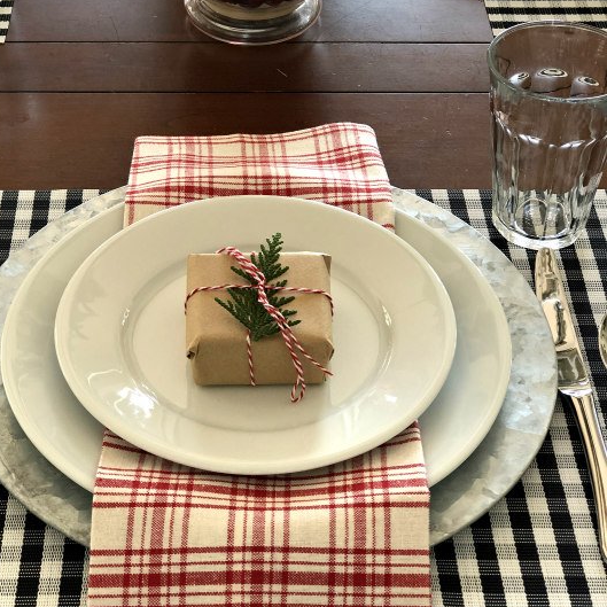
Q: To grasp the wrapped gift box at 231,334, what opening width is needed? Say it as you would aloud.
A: seventy-nine millimetres
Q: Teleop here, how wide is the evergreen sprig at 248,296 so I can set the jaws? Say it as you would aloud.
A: thirty-six millimetres
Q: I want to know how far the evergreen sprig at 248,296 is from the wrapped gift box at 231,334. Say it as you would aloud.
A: twenty-five millimetres
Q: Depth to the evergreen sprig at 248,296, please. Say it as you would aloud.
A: eight hundred eighty-four millimetres
